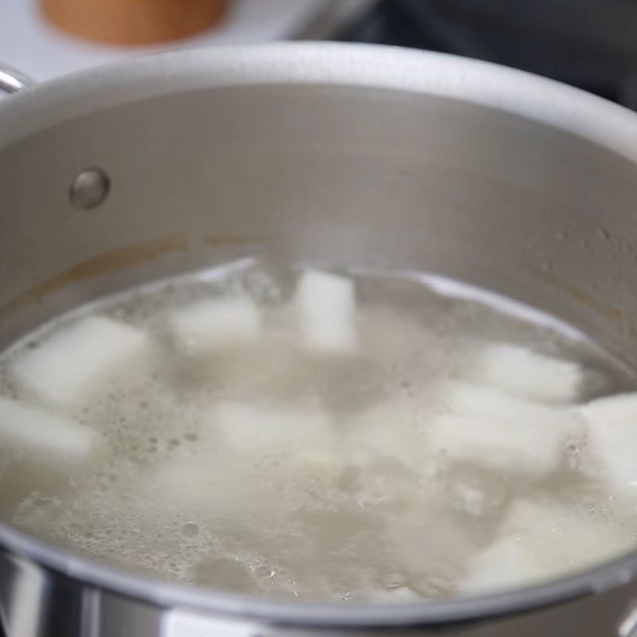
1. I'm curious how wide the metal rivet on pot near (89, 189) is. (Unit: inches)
0.5 inches
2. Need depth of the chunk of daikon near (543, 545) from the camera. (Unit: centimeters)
42.4 centimeters
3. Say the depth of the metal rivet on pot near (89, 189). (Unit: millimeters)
462 millimeters
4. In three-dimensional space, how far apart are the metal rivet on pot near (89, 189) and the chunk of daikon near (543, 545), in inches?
6.4 inches
